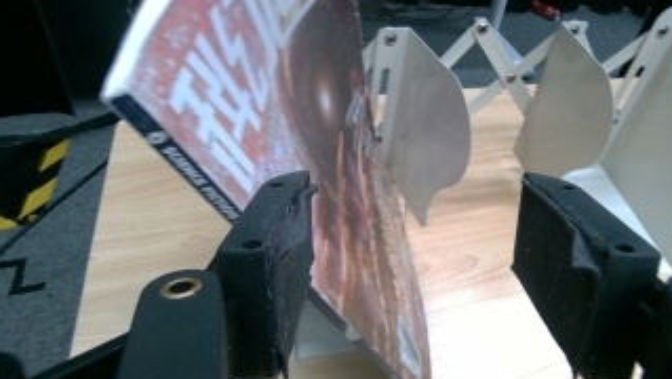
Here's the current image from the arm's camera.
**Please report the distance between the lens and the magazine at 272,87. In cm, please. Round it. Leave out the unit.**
20

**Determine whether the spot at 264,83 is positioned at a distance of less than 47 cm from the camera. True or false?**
true

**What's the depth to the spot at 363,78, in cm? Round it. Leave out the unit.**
31

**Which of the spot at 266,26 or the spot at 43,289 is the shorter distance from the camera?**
spot at 266,26

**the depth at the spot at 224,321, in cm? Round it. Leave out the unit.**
6

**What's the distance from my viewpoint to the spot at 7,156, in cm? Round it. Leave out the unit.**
129

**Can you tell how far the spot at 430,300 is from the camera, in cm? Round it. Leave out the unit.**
34

